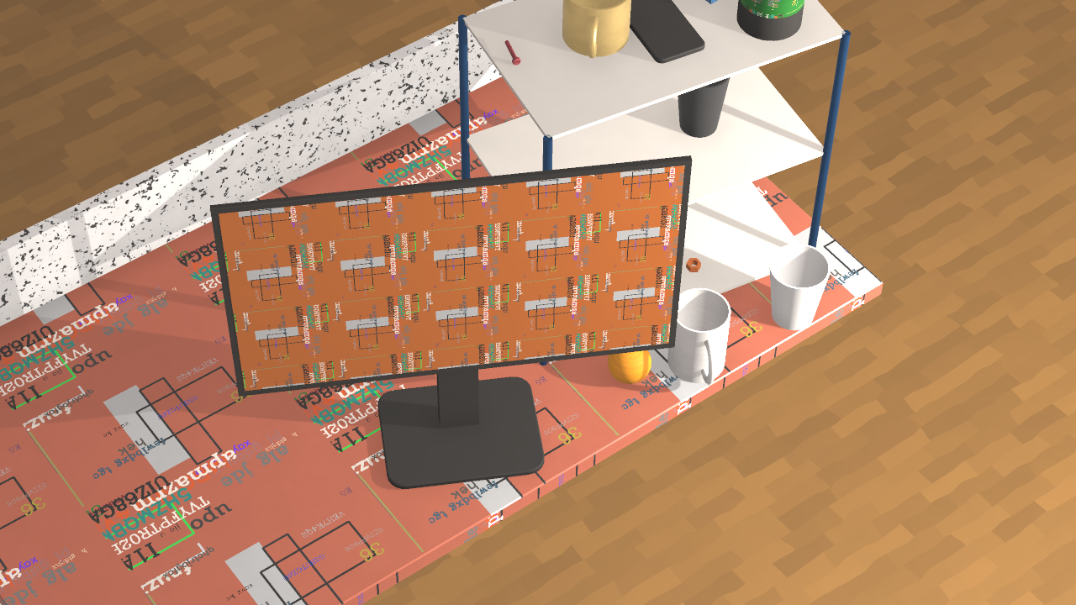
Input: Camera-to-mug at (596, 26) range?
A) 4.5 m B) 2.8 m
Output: B) 2.8 m
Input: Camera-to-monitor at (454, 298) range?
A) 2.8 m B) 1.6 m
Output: A) 2.8 m
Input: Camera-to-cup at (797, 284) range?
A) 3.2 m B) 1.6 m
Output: A) 3.2 m
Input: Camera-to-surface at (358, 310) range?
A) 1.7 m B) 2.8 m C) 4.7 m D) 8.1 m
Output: B) 2.8 m
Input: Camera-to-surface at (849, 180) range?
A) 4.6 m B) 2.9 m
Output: A) 4.6 m
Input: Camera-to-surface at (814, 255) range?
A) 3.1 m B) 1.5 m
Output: A) 3.1 m
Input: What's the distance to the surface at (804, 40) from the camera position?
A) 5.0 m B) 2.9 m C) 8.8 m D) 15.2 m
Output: B) 2.9 m
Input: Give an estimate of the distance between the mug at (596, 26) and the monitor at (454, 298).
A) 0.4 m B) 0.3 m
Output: A) 0.4 m
